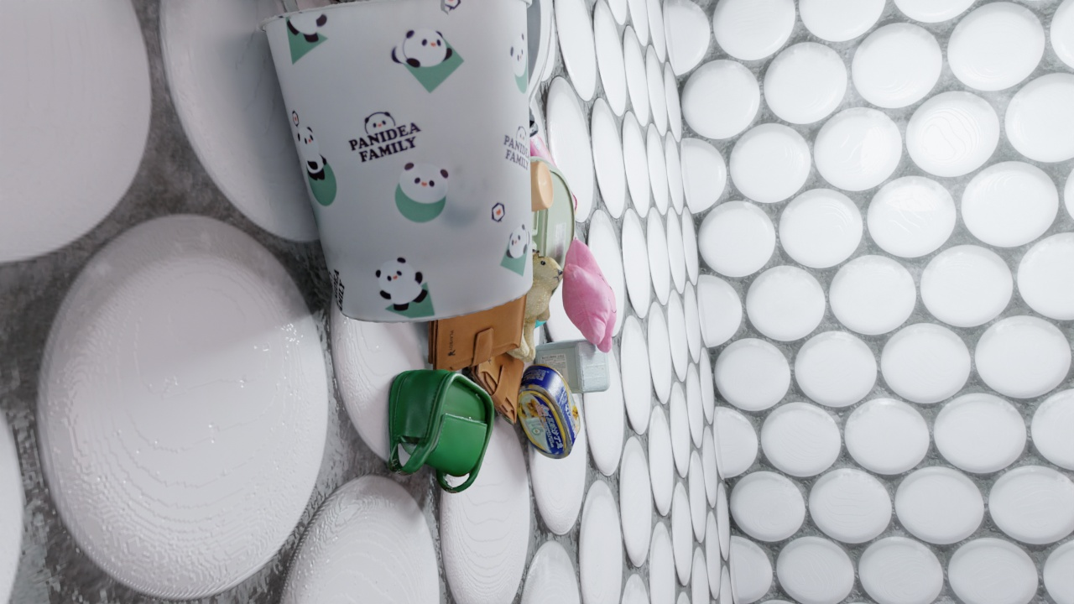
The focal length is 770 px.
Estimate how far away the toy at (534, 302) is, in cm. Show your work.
Endpoints: (550, 257), (522, 362)
Physical size ≈ 14.7 cm
Apparent size = √((550 - 522)² + (362 - 257)²) = 109 px
Depth = focal length × physical size / apparent size = 770 × 14.7 / 109 = 103.8 cm
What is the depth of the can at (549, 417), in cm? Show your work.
Endpoints: (531, 364), (563, 458)
Physical size ≈ 14.3 cm
Apparent size = √((563 - 531)² + (458 - 364)²) = 99 px
Depth = focal length × physical size / apparent size = 770 × 14.3 / 99 = 111.2 cm
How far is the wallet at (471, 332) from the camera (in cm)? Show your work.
Endpoints: (428, 350), (523, 324)
Physical size ≈ 11.5 cm
Apparent size = √((523 - 428)² + (350 - 324)²) = 98 px
Depth = focal length × physical size / apparent size = 770 × 11.5 / 98 = 90.4 cm
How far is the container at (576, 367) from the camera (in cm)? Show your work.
Endpoints: (533, 362), (609, 362)
Physical size ≈ 11.9 cm
Apparent size = 609 - 533 = 76 px
Depth = focal length × physical size / apparent size = 770 × 11.9 / 76 = 120.6 cm
